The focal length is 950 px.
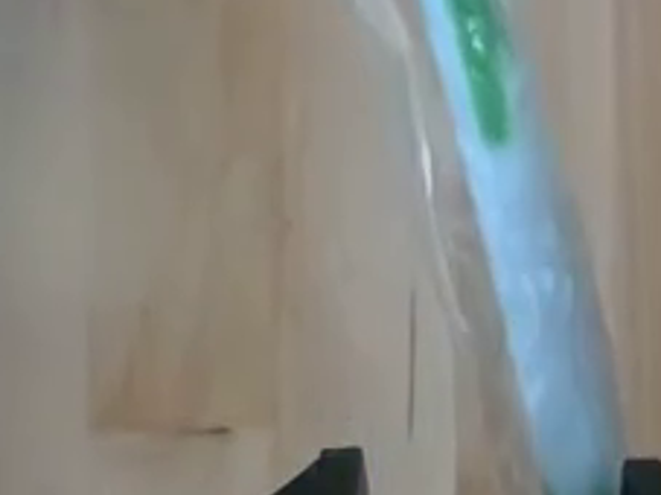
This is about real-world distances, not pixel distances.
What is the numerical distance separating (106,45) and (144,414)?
0.089m

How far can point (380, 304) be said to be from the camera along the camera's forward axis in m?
0.237

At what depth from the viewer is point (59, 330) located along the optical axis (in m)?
0.227

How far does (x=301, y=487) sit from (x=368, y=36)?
0.550 ft

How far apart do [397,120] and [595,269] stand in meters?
0.065

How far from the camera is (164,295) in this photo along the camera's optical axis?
0.230 metres

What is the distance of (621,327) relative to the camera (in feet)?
0.802

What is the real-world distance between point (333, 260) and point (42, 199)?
7.0 cm

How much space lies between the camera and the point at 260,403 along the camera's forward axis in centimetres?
23.0

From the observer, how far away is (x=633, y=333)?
9.62 inches

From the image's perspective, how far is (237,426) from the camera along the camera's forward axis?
0.229 meters

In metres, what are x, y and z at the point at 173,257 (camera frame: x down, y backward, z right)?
(0.003, -0.232, -0.037)

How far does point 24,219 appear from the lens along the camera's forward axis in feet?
0.749

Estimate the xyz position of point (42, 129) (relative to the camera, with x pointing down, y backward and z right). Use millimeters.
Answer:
(-27, -231, -67)

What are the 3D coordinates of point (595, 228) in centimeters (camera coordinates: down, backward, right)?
(-0.5, -24.6, 7.0)

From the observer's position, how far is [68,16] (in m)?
0.235
